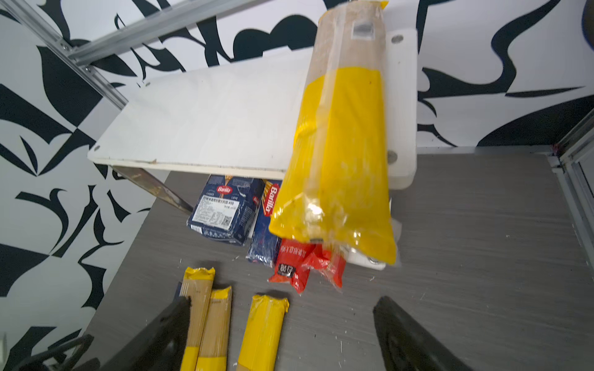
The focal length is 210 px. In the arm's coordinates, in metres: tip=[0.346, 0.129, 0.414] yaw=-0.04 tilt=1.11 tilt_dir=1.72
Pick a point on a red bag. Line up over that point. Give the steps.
Red bag: pixel (291, 273)
Where the gripper would land: (354, 332)
Gap right in the picture ≈ -0.089 m
Gap up in the picture ≈ 0.084 m
Picture right, in the arm's axes = (cos(yaw), sin(yaw)) = (cos(-0.04), sin(-0.04)) = (0.999, -0.040)
Picture up, in the arm's axes = (-sin(yaw), cos(yaw)) = (0.040, 0.999)
Move = gap right × picture right + gap up × picture up = -0.089 × (0.999, -0.040) + 0.084 × (0.040, 0.999) = (-0.086, 0.087) m
Target = tip + move = (0.346, 0.129) + (-0.086, 0.087) = (0.260, 0.216) m
Distance to move = √((-0.086)² + 0.087²) = 0.122 m
Lined up before the move (within 0.02 m)? 0.122 ≥ 0.02, so no
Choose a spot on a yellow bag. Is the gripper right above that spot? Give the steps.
Yellow bag: pixel (331, 205)
Where the gripper would land: (354, 332)
Gap right in the picture ≈ 0.026 m, ignoring height (the point only appears left of the landing spot because of the viewpoint)
Gap up in the picture ≈ 0.055 m
Picture right, in the arm's axes = (cos(yaw), sin(yaw)) = (cos(-0.04), sin(-0.04)) = (0.999, -0.040)
Picture up, in the arm's axes = (-sin(yaw), cos(yaw)) = (0.040, 0.999)
Move = gap right × picture right + gap up × picture up = 0.026 × (0.999, -0.040) + 0.055 × (0.040, 0.999) = (0.028, 0.054) m
Target = tip + move = (0.346, 0.129) + (0.028, 0.054) = (0.374, 0.183) m
Distance to move = √(0.028² + 0.054²) = 0.061 m
Lined up (within 0.02 m)? 0.061 ≥ 0.02, so no
